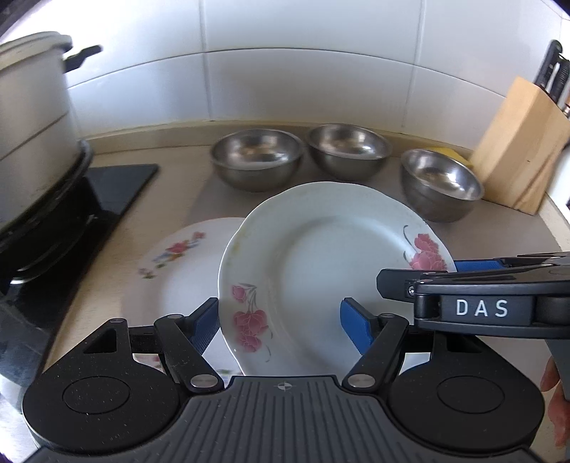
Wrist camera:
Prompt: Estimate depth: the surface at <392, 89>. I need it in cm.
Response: Around 33.6 cm.

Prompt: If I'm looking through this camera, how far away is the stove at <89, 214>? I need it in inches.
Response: Looks like 11.0 in.

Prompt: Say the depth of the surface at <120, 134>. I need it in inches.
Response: Around 16.2 in.

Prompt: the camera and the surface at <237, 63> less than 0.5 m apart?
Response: Yes.

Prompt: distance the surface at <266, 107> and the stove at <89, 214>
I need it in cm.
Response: Looks like 30.4 cm.

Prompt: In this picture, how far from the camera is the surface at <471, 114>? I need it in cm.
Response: 33.1 cm, roughly.

